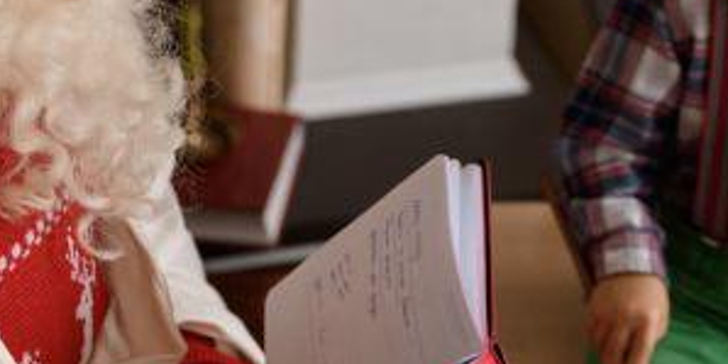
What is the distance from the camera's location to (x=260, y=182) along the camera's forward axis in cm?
242

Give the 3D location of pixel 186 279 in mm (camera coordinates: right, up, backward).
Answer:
(-147, -81, -1654)

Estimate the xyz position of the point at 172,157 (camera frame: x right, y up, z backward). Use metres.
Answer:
(-0.15, 0.02, -1.55)

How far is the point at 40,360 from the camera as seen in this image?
1.45m

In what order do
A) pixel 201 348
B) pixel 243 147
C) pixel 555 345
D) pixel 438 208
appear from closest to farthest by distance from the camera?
pixel 438 208 → pixel 201 348 → pixel 555 345 → pixel 243 147

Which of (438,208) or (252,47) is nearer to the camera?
(438,208)

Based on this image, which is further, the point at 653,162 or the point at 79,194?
the point at 653,162

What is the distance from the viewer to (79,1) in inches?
54.9

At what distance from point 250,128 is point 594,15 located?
1.61 ft

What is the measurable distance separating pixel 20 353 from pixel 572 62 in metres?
1.55

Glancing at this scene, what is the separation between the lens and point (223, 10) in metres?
2.51

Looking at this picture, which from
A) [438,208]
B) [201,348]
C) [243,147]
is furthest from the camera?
[243,147]

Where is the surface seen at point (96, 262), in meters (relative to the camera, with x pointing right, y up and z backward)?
(-0.21, -0.06, -1.53)

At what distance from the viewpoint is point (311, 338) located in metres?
1.37

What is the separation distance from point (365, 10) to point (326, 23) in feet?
0.18

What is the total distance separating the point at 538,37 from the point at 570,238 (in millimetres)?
1058

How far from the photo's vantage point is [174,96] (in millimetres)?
1531

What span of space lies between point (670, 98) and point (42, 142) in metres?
0.71

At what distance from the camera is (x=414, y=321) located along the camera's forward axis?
4.06 ft

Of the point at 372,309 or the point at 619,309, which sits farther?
the point at 619,309

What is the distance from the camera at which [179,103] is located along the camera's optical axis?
1.54 metres

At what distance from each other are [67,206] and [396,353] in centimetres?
32

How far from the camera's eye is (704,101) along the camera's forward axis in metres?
1.85
